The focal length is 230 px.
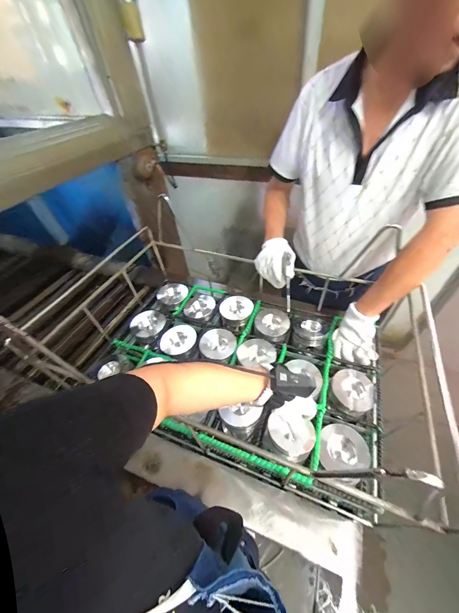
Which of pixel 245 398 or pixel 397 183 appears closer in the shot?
pixel 245 398

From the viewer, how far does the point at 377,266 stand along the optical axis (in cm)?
65.7

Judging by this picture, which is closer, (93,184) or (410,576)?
(93,184)

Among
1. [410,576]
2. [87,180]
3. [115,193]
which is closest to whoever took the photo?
[87,180]

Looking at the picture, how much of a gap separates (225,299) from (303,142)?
51.1 cm

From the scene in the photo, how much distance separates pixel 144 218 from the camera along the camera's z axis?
1.02 meters

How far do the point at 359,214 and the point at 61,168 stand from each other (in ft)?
2.51

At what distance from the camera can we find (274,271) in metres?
0.64

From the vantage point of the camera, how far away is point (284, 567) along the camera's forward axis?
0.92 meters

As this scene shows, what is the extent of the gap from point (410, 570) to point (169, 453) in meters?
1.24

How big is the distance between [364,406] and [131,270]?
3.363 feet

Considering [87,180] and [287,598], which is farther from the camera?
[287,598]

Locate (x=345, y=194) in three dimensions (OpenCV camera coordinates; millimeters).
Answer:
(293, -281, 565)

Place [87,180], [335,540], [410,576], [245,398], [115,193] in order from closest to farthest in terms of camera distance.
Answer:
[245,398] → [335,540] → [87,180] → [115,193] → [410,576]

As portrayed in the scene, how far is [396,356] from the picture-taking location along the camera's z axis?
4.712 ft

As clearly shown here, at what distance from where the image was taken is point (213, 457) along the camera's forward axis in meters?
0.61

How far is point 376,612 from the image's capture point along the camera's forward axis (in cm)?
82.3

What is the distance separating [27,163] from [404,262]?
887 mm

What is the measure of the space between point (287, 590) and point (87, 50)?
1.86 metres

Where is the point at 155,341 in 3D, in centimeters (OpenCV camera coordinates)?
(-23.5, 11.5, 78.3)

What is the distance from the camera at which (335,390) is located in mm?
626

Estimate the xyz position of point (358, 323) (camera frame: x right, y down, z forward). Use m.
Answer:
(0.350, 0.047, 0.605)

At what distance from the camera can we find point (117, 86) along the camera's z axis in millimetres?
673
